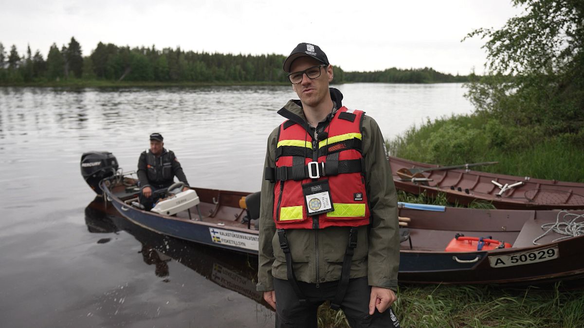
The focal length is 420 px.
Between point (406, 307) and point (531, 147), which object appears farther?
point (531, 147)

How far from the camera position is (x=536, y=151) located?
35.4 ft

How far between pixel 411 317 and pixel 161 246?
5.63 metres

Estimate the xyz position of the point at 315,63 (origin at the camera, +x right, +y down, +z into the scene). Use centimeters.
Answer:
(13, -57, 240)

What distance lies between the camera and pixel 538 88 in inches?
392

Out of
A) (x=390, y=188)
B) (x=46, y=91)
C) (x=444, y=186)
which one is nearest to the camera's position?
(x=390, y=188)

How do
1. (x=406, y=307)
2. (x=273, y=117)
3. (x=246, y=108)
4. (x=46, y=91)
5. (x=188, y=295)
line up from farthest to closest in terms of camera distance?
(x=46, y=91)
(x=246, y=108)
(x=273, y=117)
(x=188, y=295)
(x=406, y=307)

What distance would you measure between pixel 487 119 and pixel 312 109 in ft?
48.4

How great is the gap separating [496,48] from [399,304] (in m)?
7.46

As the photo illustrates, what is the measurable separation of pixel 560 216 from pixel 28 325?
7464 mm

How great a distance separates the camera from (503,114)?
14.0 metres

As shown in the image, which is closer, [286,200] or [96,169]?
[286,200]

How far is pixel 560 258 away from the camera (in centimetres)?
443

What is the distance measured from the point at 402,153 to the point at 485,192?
18.1ft

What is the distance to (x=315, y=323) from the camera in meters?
2.56

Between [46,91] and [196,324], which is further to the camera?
[46,91]

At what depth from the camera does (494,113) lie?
49.1ft

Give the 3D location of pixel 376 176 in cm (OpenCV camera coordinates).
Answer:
(47, 7, 233)

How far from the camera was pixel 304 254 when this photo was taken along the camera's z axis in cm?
233

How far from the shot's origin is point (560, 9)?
8906 mm

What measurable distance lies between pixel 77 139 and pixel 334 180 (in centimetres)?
2238

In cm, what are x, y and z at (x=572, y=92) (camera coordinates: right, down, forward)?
(654, -167, 990)

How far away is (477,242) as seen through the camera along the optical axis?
5773 millimetres
